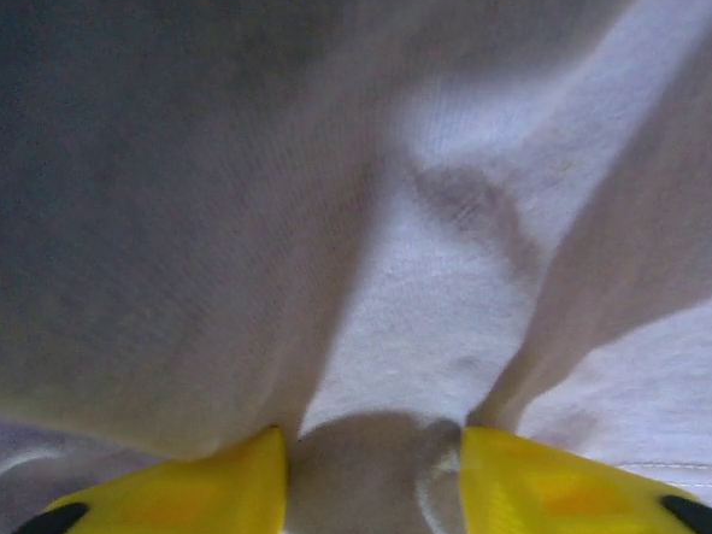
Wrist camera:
depth at point x=205, y=464: 7.5 centimetres
true distance point x=240, y=286 to point x=401, y=505: 6.2 centimetres
point x=401, y=505 range from camera: 10.6 centimetres
depth of point x=484, y=514: 7.5 centimetres
point x=376, y=524 → point x=484, y=514 length: 4.1 centimetres
